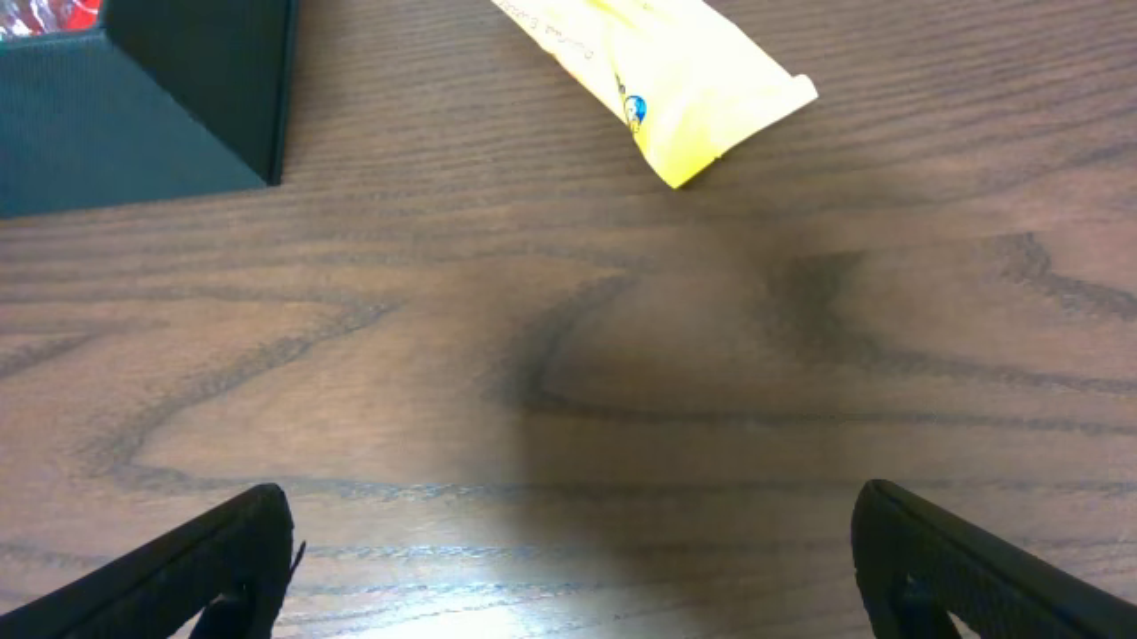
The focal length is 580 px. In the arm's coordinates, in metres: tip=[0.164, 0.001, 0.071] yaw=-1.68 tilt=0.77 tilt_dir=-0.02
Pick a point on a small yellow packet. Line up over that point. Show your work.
Small yellow packet: pixel (684, 78)
Where the gripper would land: (587, 524)
Error right in the image ≈ 0.034 m
Error up in the image ≈ 0.137 m
Image right, in the arm's axes = (cos(yaw), sin(yaw)) = (cos(-1.68), sin(-1.68)) = (-0.109, -0.994)
Image up, in the arm's axes = (-sin(yaw), cos(yaw)) = (0.994, -0.109)
Move = error right * image right + error up * image up = 0.034 * (-0.109, -0.994) + 0.137 * (0.994, -0.109) = (0.132, -0.049) m
Target = tip + move = (0.164, 0.001) + (0.132, -0.049) = (0.296, -0.048) m
Distance to move = sqrt(0.132^2 + (-0.049)^2) = 0.141 m
Already lined up (within 0.02 m)? 0.141 >= 0.02, so no
